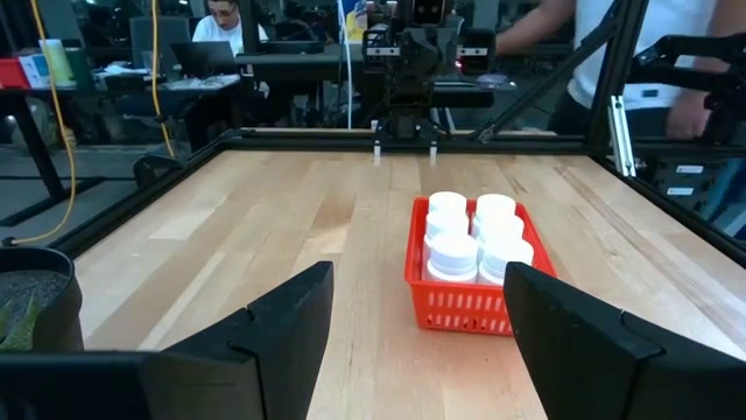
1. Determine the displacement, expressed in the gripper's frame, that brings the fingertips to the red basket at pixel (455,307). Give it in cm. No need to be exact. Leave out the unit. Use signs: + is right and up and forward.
[5, -12, 16]
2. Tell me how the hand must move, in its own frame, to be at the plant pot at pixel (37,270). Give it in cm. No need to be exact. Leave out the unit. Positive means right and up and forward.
[-23, -6, 12]
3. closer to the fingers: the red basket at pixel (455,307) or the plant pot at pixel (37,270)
red basket
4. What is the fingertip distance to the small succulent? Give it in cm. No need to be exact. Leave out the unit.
19
